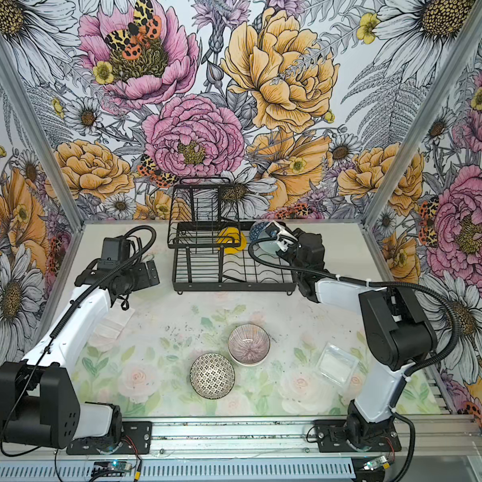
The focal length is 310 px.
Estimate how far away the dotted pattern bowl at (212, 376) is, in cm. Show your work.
Edges: (196, 392), (228, 359)
Real span ≈ 11.7 cm
Apparent span = √((228 − 196)² + (392 − 359)²) = 46 px
Distance = focal length × real span / apparent span = 310 × 11.7 / 46 = 78.8 cm
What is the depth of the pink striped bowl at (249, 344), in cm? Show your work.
Edges: (234, 359), (264, 329)
Real span ≈ 11.6 cm
Apparent span = √((264 − 234)² + (359 − 329)²) = 42 px
Distance = focal length × real span / apparent span = 310 × 11.6 / 42 = 85.6 cm
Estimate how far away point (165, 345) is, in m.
0.91
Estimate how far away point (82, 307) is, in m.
0.53
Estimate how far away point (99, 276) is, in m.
0.60
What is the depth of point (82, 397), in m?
0.82
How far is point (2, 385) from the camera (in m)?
0.42
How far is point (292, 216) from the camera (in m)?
1.28
